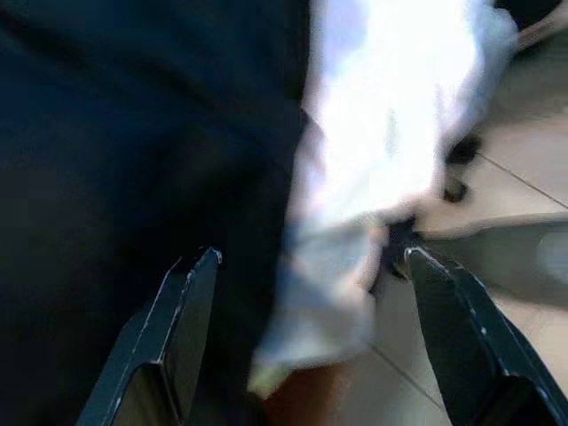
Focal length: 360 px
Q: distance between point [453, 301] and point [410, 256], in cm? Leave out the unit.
2.7

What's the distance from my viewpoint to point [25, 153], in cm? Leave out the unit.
9.1

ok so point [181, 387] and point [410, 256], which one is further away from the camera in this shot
point [410, 256]

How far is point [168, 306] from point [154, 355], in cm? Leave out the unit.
1.2

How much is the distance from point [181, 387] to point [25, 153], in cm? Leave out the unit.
6.9

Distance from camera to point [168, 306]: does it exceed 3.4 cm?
yes

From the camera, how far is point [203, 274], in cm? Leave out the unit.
9.2

